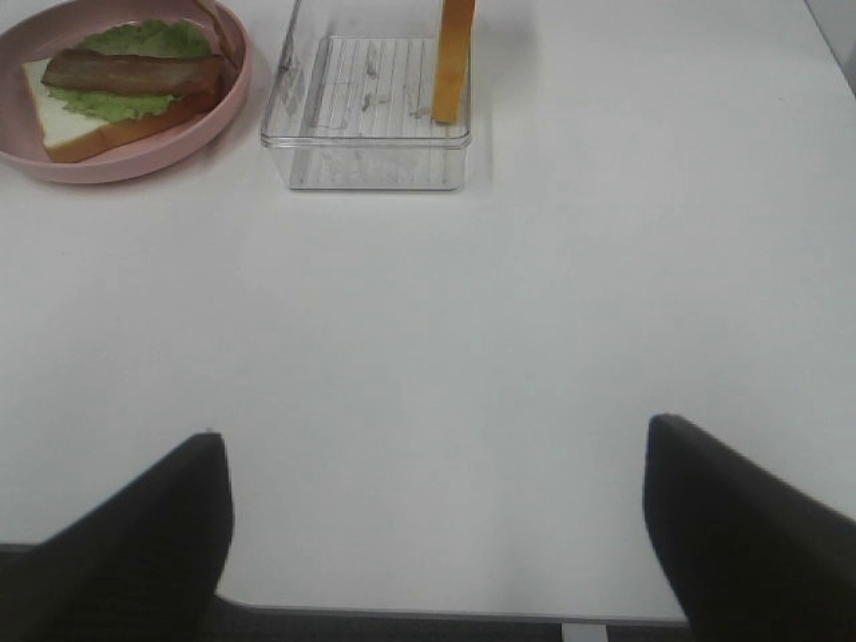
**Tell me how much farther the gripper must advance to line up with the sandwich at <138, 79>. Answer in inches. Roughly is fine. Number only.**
15

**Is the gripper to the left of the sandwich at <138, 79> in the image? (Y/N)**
N

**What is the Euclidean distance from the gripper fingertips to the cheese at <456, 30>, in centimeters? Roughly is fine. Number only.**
36

